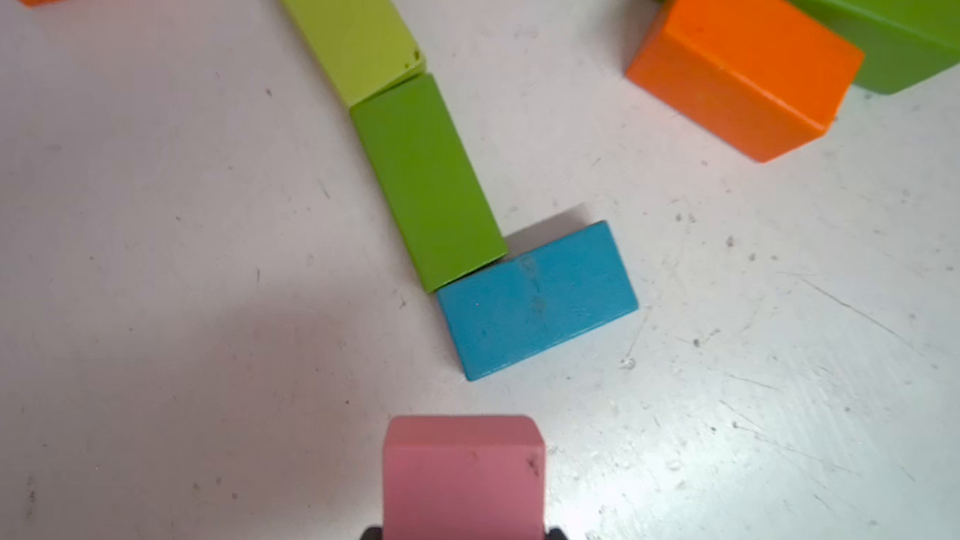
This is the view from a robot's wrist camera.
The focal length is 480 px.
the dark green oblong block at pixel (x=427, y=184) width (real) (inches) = 1.1
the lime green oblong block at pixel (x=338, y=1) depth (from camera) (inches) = 6.0
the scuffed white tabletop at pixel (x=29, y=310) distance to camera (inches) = 6.1
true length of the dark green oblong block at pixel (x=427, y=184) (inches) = 2.4
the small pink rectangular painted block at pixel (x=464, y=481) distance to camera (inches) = 3.3
